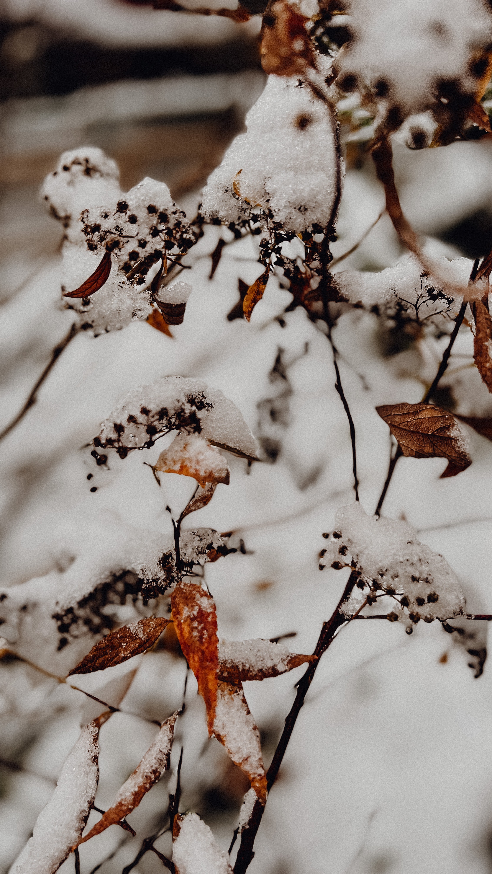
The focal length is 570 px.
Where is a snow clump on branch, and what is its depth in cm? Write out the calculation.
Pixel: (278, 162)
Edge pixels: (254, 219), (324, 59)
Size in the image = sqrt((324 - 254)^2 + (219 - 59)^2) = 175 px
Actual size: about 7.3 cm
Distance = focal length * actual size / size in the image = 570 * 7.3 / 175 = 23.8 cm
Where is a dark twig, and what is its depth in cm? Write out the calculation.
Pixel: (432, 385)
Edge pixels: (376, 515), (478, 258)
Size in the image = sqrt((478 - 376)^2 + (515 - 258)^2) = 277 px
Actual size: about 12.1 cm
Distance = focal length * actual size / size in the image = 570 * 12.1 / 277 = 24.9 cm
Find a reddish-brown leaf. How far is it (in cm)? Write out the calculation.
Pixel: (199, 640)
Edge pixels: (186, 582), (211, 732)
Size in the image = sqrt((211 - 186)^2 + (732 - 582)^2) = 152 px
Actual size: about 5.4 cm
Distance = focal length * actual size / size in the image = 570 * 5.4 / 152 = 20.2 cm
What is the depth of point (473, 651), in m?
0.250
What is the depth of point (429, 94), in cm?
23.6
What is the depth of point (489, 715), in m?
0.248
